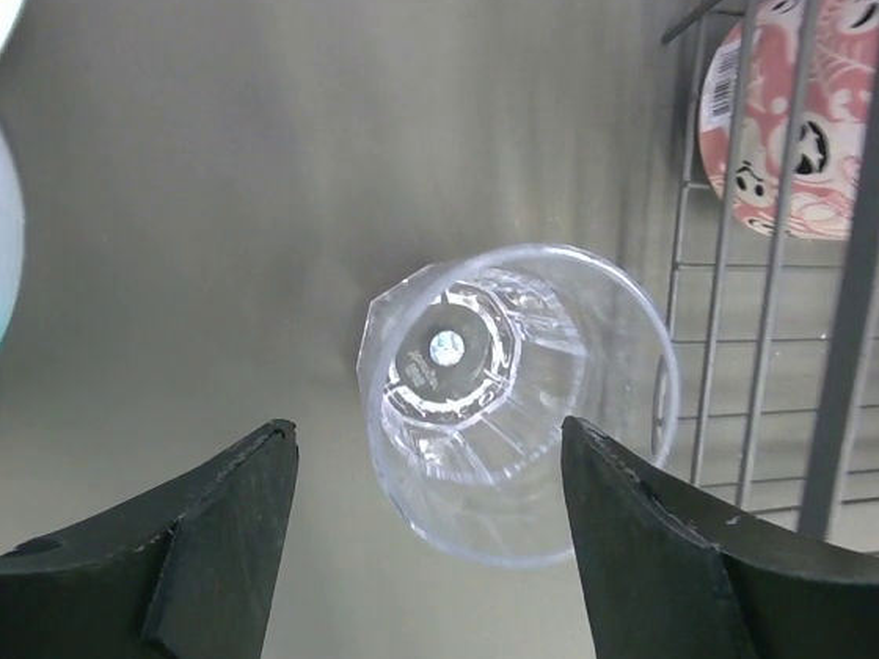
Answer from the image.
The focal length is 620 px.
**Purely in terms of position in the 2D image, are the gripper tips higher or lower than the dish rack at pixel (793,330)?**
In the 2D image, the gripper tips appear lower than the dish rack at pixel (793,330).

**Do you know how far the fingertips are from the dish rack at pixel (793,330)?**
That's about 21.4 centimeters.

